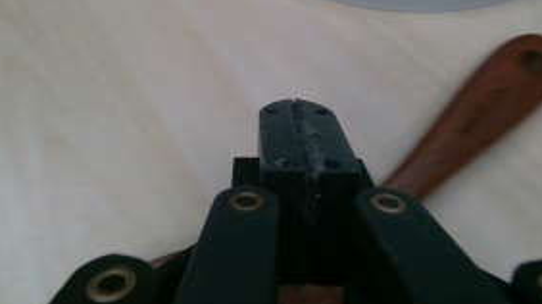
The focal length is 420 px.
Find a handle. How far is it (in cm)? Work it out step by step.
Location: (516, 77)
Edges: (454, 99), (495, 140)
Size in the image = sqrt((495 - 454)^2 + (140 - 99)^2) = 58 px
Actual size: about 1.9 cm
Depth = focal length * actual size / size in the image = 420 * 1.9 / 58 = 13.8 cm
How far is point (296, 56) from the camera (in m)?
0.164
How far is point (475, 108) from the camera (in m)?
0.143
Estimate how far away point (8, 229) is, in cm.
13.7
